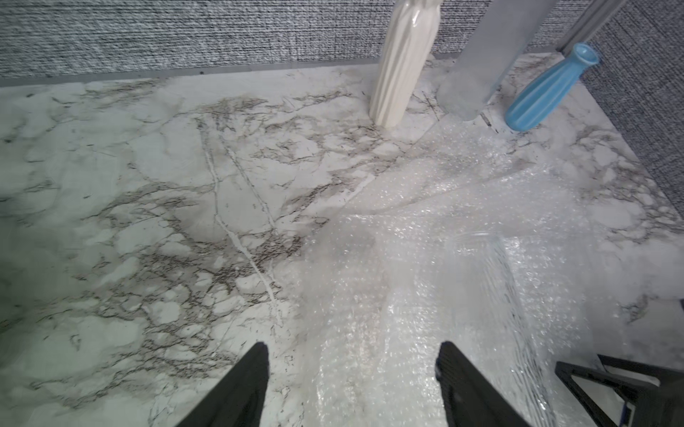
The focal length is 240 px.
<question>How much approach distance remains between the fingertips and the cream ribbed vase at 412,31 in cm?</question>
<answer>26.7 cm.</answer>
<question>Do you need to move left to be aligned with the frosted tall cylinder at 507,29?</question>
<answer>No.</answer>
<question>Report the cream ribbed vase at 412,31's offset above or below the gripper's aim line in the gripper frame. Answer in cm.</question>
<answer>14.1 cm up.</answer>
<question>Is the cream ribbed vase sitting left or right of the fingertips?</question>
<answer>Right.</answer>
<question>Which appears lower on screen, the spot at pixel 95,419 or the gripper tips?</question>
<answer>The spot at pixel 95,419.</answer>
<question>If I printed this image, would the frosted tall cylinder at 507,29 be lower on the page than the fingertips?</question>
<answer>No.</answer>
